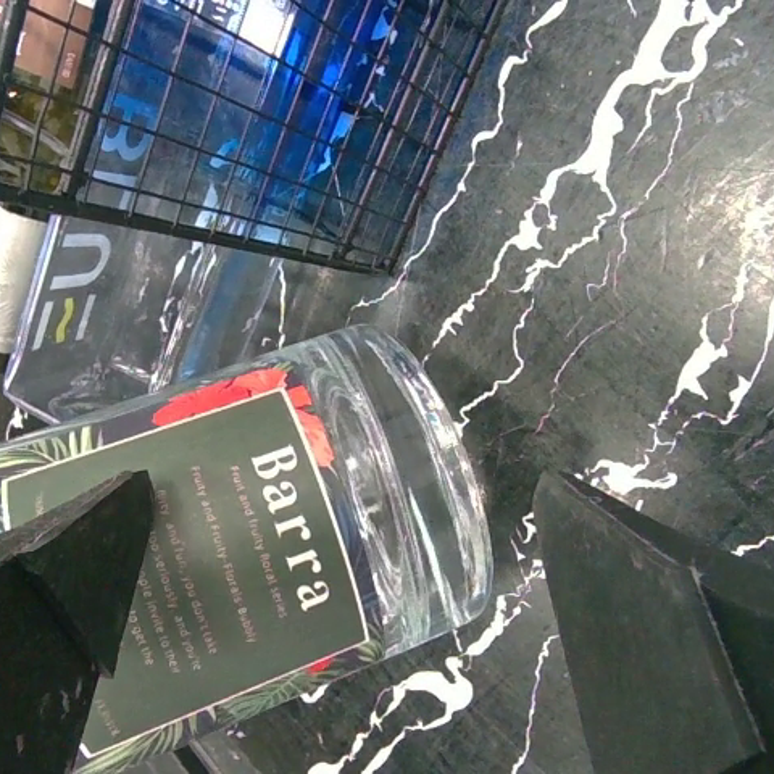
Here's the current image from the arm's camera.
Current distance from fingertips to the bottle near <318, 557>? A rough figure will do.
Answer: 2 cm
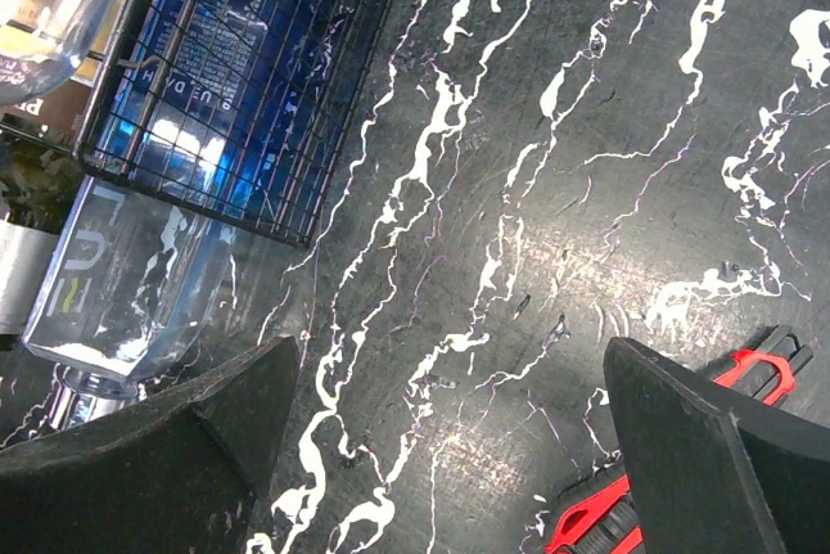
Current distance from fingertips to the wine bottle near <37, 185>? A rough figure will do.
Answer: 27 cm
